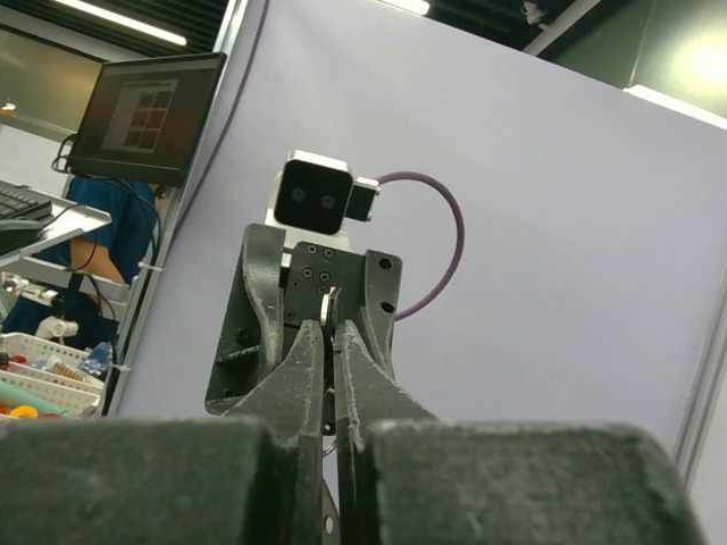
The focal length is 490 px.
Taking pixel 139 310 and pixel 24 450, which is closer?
pixel 24 450

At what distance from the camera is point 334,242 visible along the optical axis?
30.0 cm

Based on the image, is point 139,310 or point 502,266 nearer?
point 139,310

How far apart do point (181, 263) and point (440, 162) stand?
0.483m

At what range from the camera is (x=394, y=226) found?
870 mm

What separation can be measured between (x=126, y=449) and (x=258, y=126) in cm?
86.1

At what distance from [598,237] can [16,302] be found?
133.0 centimetres

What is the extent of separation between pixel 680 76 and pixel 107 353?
1.940 metres

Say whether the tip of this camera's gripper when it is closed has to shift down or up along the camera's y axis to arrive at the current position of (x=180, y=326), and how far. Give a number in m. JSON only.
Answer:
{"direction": "down", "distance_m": 0.074}

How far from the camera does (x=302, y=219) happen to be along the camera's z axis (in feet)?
0.969

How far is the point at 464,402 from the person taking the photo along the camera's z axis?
0.888 m

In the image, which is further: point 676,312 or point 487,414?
point 676,312

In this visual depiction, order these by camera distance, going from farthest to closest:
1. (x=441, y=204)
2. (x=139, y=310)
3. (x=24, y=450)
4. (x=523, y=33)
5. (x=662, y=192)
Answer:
(x=523, y=33), (x=662, y=192), (x=441, y=204), (x=139, y=310), (x=24, y=450)

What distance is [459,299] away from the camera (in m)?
0.886

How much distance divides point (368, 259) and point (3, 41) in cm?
496.6

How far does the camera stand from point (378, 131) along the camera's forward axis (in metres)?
0.864

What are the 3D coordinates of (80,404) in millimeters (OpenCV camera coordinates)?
(-521, 243, 867)

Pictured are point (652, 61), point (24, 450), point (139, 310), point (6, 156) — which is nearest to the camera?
point (24, 450)

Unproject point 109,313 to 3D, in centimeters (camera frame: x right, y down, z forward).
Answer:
(-42.3, 6.9, 79.2)

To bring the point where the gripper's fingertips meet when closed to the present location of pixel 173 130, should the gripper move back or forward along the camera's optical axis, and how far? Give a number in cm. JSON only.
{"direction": "forward", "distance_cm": 56.2}

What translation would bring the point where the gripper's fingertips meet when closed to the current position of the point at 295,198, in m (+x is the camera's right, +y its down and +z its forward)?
(-0.030, -0.061, 0.140)

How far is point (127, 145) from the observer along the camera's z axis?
74.9 centimetres

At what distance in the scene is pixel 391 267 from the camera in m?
0.274

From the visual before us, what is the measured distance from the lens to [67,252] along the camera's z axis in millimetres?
793

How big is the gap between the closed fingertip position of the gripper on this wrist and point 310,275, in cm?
12.1

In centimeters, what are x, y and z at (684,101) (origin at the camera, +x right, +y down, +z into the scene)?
(105.0, -56.1, 166.0)

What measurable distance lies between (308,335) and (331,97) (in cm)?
79.5
